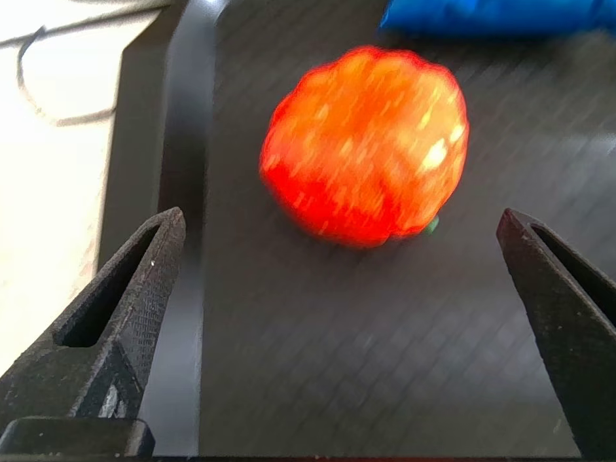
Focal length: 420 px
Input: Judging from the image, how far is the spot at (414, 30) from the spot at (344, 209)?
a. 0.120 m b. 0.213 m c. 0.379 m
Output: a
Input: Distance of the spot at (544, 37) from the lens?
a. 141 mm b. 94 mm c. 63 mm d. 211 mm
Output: d
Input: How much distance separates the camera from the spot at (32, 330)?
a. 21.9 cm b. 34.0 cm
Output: a
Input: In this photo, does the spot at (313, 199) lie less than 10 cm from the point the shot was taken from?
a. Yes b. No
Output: b
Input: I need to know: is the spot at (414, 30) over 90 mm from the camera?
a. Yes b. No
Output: a
